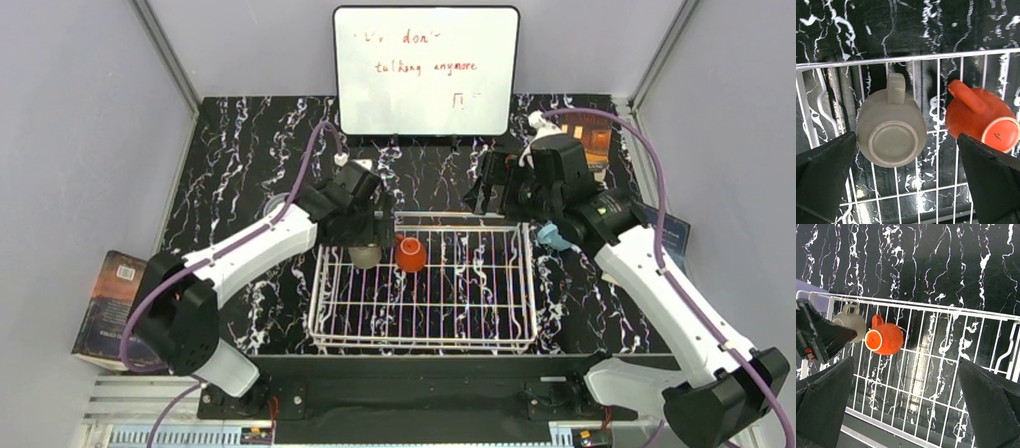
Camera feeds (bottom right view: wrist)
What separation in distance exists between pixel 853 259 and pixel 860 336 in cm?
21.2

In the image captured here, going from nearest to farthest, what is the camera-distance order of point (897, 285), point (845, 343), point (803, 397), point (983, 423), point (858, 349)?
point (803, 397), point (983, 423), point (845, 343), point (897, 285), point (858, 349)

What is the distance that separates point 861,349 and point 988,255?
0.348 metres

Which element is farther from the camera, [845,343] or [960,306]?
[960,306]

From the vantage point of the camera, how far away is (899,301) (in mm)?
396

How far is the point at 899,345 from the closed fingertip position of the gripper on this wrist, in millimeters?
192

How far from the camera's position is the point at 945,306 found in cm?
36.8

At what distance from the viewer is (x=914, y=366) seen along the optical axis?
1.322 ft

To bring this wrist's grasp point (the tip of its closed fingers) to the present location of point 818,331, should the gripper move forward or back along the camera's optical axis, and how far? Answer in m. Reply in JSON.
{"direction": "forward", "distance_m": 0.118}

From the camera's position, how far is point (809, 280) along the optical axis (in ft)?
1.766

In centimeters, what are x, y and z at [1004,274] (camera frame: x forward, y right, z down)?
(32.5, 17.2, -11.0)

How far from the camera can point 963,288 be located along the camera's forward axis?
35.6 cm

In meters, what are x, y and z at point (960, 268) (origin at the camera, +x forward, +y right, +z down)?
(0.356, 0.103, -0.132)

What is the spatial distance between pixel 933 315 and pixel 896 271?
0.444 ft

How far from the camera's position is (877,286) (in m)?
0.438

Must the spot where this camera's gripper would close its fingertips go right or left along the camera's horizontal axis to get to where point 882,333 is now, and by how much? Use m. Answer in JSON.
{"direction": "left", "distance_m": 0.041}

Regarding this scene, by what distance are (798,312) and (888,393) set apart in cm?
26.8

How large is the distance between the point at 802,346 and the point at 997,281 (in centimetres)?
34.7

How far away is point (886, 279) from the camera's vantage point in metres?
0.427

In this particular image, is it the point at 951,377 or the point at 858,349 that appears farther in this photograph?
the point at 858,349

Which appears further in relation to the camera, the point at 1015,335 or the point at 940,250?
the point at 940,250

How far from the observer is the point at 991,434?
9.1cm

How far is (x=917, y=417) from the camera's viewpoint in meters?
0.402

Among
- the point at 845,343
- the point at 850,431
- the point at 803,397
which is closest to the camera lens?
the point at 803,397

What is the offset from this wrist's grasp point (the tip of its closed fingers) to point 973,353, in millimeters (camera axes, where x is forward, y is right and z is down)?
(201, 128, 13)

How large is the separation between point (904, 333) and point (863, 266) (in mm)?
201

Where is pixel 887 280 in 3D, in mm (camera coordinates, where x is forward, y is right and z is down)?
(426, -47, -129)
